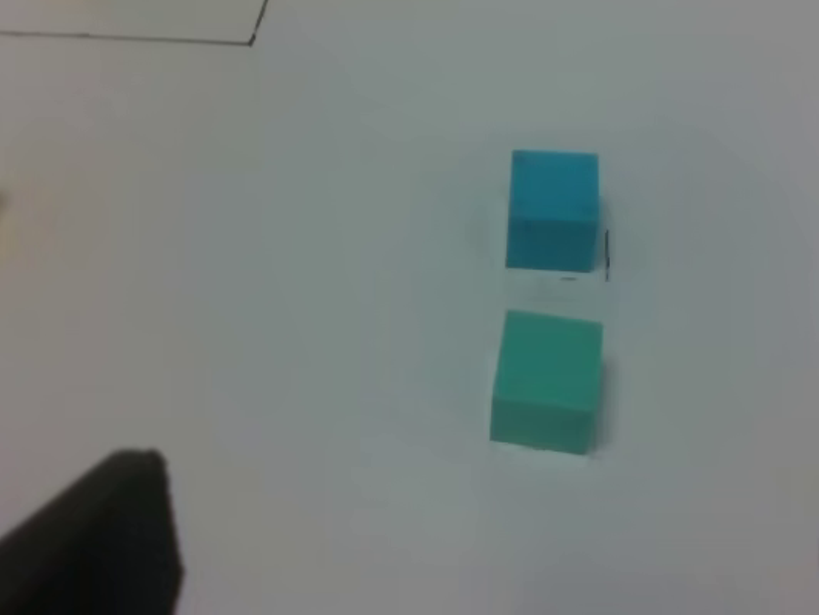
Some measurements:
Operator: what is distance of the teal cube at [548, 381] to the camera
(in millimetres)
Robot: 365 millimetres.
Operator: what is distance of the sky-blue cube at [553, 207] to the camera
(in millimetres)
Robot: 418 millimetres.
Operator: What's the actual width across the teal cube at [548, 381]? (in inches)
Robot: 1.6 inches.
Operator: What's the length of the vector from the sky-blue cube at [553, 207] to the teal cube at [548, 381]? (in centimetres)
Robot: 8.8 centimetres.
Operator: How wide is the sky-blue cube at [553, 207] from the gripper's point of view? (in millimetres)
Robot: 40 millimetres.
